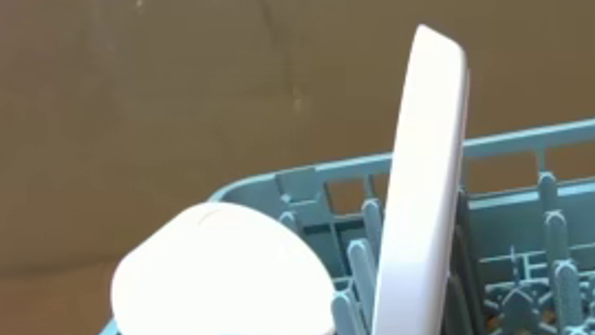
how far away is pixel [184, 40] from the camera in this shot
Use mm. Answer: 618
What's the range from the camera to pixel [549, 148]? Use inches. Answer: 18.8
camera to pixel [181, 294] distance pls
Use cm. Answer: 34.8
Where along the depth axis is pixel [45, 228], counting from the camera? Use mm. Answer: 737
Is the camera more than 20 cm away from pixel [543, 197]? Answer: yes
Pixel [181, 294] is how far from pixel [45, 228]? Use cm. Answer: 43.1
